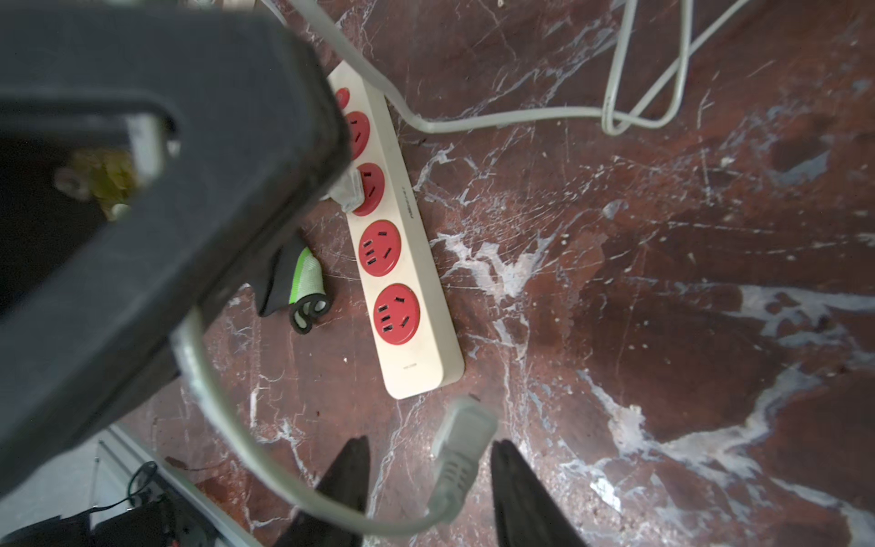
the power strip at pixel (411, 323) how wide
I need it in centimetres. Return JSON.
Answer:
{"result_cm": 5.2}
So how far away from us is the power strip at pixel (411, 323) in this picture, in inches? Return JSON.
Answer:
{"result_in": 7.5}
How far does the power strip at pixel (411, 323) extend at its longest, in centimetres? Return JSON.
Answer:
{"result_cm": 24.6}
